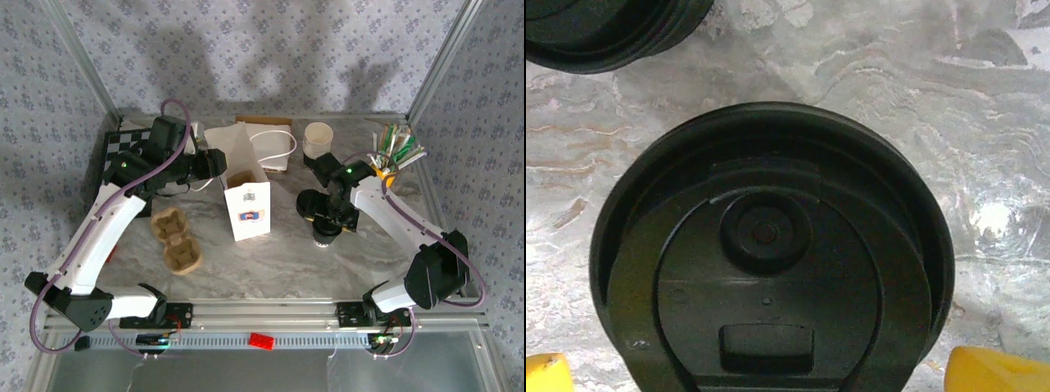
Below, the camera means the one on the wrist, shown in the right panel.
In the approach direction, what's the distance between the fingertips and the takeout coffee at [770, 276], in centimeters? Roughly 0.7cm
